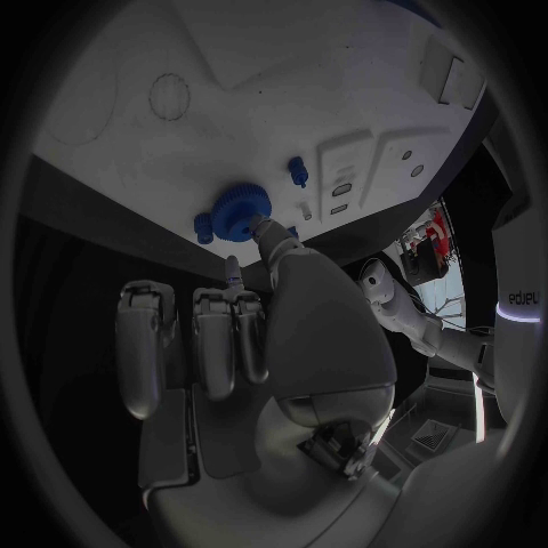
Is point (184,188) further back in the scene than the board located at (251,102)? Yes
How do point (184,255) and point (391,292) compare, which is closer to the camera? Point (184,255)
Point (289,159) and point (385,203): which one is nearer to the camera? Point (289,159)
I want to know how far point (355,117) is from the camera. 8.4cm
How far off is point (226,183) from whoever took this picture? 11.9cm
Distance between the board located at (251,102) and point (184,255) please 19.1cm
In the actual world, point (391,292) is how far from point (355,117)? 38.2cm
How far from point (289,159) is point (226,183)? 5.6cm
